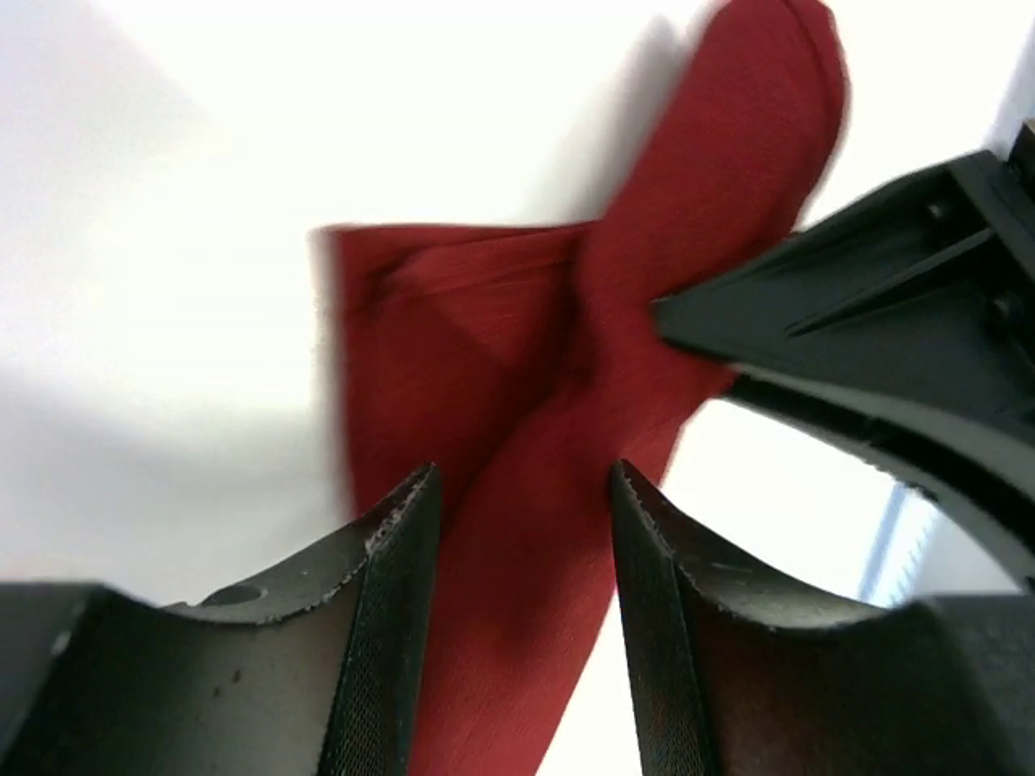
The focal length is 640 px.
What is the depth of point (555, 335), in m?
0.18
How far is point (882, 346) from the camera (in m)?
0.14
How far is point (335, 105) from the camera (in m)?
0.14
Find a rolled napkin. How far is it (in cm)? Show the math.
Pixel: (558, 390)
Edge pixels: (332, 246), (685, 423)
Span in the image = sqrt((685 - 332)^2 + (423 - 246)^2) = 395 px
Real span: about 9.9 cm
Depth = focal length * real span / span in the image = 640 * 9.9 / 395 = 16.0 cm
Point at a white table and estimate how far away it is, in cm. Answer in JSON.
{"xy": [164, 243], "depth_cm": 11.9}
